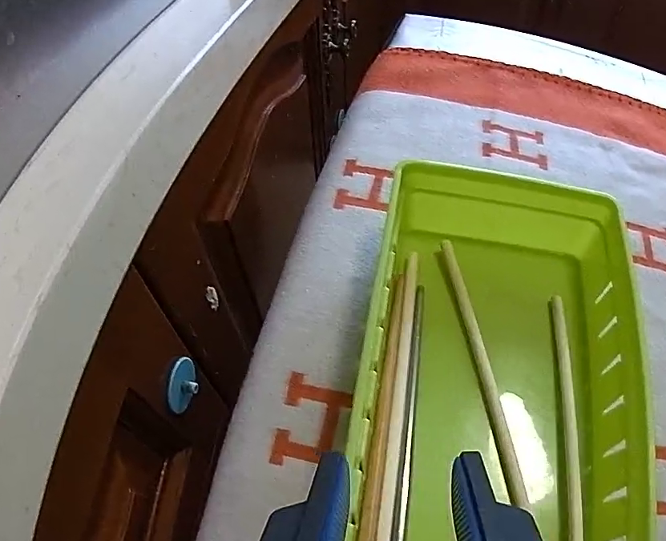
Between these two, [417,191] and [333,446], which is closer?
[333,446]

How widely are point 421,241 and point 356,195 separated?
0.052 m

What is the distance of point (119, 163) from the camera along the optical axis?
0.179 metres

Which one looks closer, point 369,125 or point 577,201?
point 577,201

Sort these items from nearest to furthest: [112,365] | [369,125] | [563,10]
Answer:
[112,365], [369,125], [563,10]

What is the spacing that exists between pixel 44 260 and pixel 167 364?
144 millimetres

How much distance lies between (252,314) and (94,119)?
0.254 metres

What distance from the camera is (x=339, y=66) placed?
571 mm

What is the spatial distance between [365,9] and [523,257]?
1.963ft

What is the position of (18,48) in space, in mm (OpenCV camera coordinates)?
(-136, -100, 164)

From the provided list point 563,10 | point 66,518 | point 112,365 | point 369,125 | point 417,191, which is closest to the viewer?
point 66,518

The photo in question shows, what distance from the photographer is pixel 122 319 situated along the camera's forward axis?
0.229m

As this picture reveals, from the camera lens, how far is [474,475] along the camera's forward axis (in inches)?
3.93

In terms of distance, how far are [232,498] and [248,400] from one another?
0.047m

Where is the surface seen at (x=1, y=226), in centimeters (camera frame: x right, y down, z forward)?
(-13.4, -2.3, 16.5)

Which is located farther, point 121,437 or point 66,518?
point 121,437

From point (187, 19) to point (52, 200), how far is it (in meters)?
0.150

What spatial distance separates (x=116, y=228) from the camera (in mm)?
182

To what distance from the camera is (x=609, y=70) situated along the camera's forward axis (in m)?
0.402

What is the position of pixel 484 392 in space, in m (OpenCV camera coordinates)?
(0.069, 0.055, 0.213)

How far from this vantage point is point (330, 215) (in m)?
0.284

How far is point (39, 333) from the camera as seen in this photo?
5.56 inches

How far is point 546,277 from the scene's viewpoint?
0.819 feet
